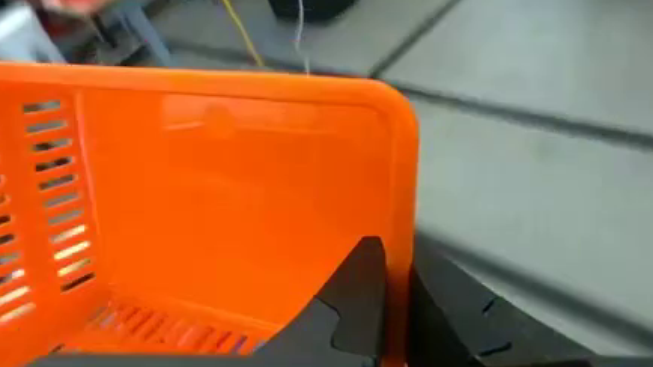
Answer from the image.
**What's the depth to the spot at pixel [205, 247]?**
185 mm.

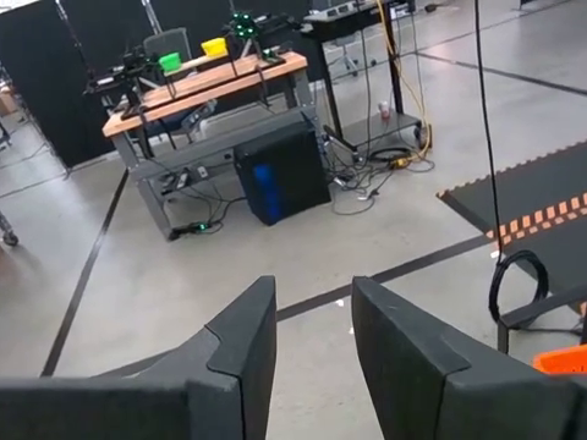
**What's the depth to the spot at pixel [262, 61]?**
2365 mm.

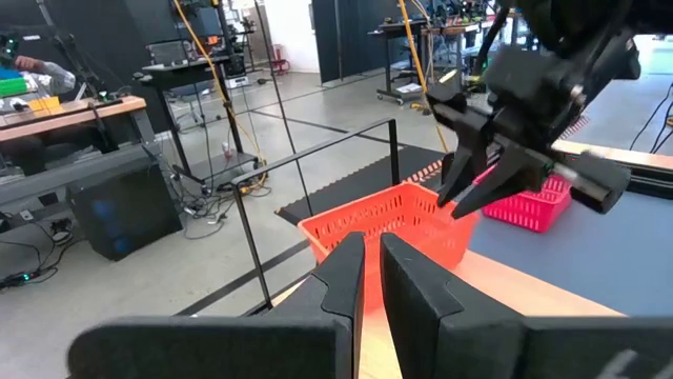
**What's the depth to the spot at pixel [567, 16]?**
264 mm.

